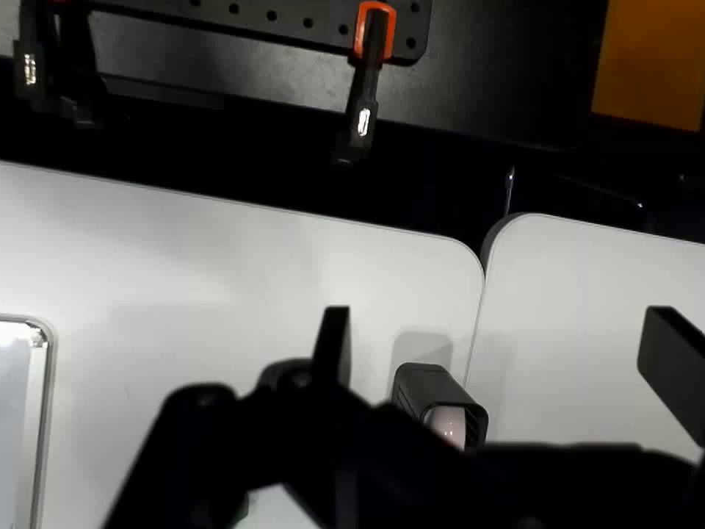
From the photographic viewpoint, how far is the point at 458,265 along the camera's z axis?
556 millimetres

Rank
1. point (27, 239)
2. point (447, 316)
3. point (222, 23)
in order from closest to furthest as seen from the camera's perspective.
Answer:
point (222, 23) < point (27, 239) < point (447, 316)

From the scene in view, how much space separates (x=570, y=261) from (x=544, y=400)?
16.4 cm

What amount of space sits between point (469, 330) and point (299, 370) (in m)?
0.472

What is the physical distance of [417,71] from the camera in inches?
16.59

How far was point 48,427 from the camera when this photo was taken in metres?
0.512

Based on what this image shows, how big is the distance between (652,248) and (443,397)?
34.2cm

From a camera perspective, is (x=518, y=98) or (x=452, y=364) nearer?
(x=518, y=98)

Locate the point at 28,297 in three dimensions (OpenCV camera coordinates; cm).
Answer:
(-28.1, 2.9, 49.2)

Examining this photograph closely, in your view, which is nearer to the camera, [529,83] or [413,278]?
[529,83]

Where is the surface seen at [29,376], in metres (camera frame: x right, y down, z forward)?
(-0.284, 0.099, 0.499)

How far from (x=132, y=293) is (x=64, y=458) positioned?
0.166 m

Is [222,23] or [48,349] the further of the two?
[48,349]

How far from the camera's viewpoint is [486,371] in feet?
1.910

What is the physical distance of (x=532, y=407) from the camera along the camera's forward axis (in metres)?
0.606

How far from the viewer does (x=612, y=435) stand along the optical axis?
0.632 m

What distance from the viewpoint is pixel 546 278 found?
1.913ft

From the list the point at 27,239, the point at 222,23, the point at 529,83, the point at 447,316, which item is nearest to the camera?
the point at 222,23

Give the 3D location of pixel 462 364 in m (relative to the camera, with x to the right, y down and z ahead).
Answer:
(0.119, 0.108, 0.573)

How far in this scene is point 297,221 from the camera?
522mm

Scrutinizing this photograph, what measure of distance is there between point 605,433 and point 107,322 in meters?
0.563

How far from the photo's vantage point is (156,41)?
15.50 inches

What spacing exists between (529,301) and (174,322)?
367 mm
